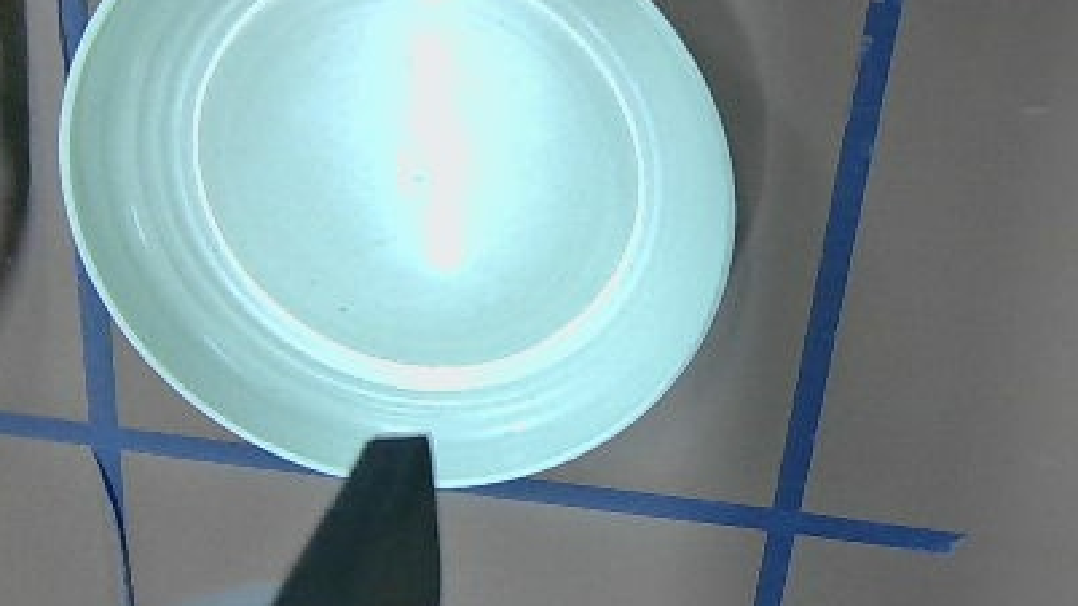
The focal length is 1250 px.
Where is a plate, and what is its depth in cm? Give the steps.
Location: (395, 170)
Edges: (59, 142), (734, 210)
Size in the image = sqrt((734 - 59)**2 + (210 - 142)**2) = 678 px
Actual size ~ 19.5 cm
Depth = focal length * actual size / size in the image = 1250 * 19.5 / 678 = 36.0 cm
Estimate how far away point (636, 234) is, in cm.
38.5
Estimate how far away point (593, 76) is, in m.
0.368
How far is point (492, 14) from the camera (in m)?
0.361
